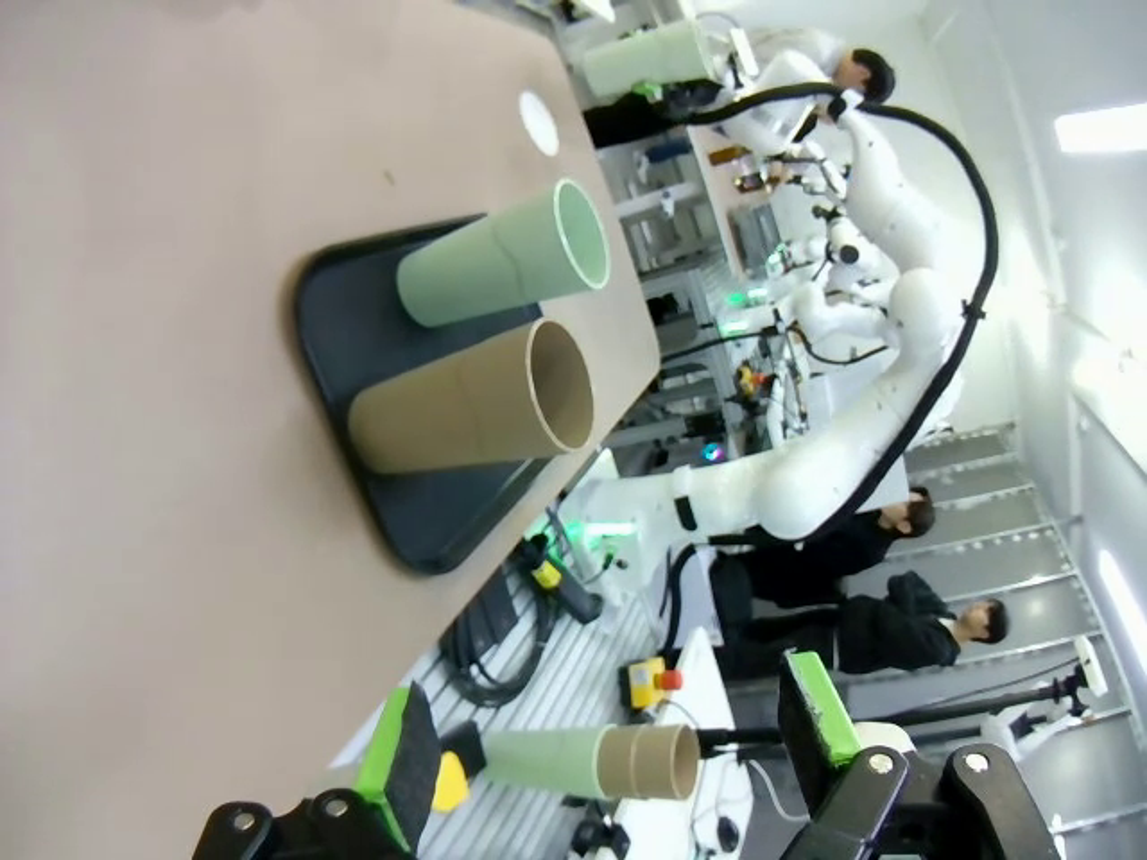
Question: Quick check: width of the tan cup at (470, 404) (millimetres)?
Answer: 70 mm.

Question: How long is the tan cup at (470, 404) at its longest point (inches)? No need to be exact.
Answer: 7 in.

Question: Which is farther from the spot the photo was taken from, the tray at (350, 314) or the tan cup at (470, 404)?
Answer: The tray.

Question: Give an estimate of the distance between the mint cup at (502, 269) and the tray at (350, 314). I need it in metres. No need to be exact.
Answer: 0.11 m.

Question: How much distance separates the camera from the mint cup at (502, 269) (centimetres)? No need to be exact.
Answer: 44 cm.

